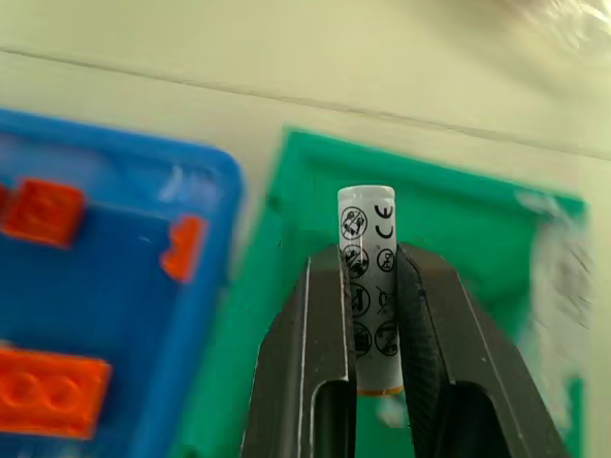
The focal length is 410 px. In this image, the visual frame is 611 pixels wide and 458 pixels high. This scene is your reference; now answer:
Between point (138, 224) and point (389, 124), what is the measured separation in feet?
0.523

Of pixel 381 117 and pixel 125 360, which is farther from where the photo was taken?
pixel 381 117

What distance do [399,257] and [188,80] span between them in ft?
0.704

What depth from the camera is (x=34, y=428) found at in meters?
0.162

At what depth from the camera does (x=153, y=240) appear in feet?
0.661

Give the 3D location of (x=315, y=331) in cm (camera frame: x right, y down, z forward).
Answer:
(0.2, 1.6, 6.3)

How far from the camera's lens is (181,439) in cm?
14.4

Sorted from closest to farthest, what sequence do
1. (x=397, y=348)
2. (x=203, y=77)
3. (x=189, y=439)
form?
(x=397, y=348) < (x=189, y=439) < (x=203, y=77)

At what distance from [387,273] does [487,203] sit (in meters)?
0.089

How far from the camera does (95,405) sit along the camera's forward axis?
0.166 metres

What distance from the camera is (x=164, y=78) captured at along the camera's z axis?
254 mm

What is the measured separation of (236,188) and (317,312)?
0.128m

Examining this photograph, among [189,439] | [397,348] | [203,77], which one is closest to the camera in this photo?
[397,348]

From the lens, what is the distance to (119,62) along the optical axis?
0.258m

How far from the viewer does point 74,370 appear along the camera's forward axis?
17.0cm

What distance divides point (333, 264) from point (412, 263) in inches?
0.63

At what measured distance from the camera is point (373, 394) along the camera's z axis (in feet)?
0.277

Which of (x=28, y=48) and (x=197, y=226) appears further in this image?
(x=28, y=48)

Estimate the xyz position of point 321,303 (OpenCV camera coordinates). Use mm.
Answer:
(3, 13, 70)

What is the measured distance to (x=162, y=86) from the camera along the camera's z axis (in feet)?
0.825

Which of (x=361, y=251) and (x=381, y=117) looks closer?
(x=361, y=251)

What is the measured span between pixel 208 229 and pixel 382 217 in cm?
10.3

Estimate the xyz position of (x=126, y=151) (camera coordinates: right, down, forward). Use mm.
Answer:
(-88, -38, 200)
